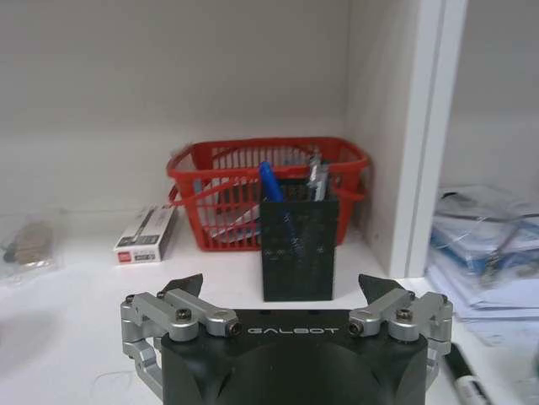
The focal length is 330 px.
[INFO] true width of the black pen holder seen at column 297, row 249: 0.069 m
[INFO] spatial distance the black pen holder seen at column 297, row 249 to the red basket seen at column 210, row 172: 0.133 m
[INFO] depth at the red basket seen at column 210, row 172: 0.369 m
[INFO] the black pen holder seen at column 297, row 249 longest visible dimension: 0.127 m
